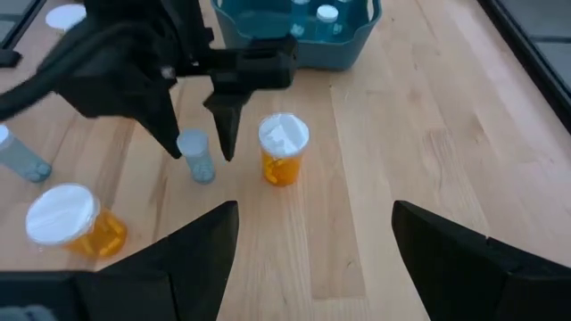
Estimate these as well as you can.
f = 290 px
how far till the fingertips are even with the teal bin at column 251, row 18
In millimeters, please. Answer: About 393 millimeters, forward only.
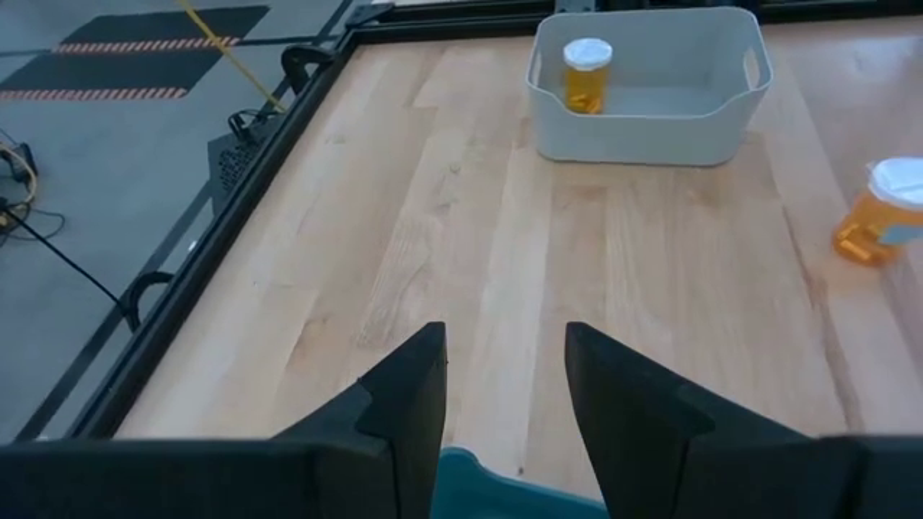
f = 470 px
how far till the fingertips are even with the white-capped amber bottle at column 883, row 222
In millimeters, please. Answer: About 205 millimeters, forward only.
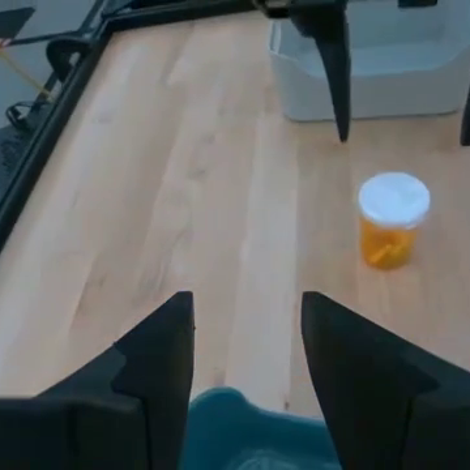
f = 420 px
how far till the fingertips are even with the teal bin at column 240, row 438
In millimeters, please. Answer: About 103 millimeters, forward only.
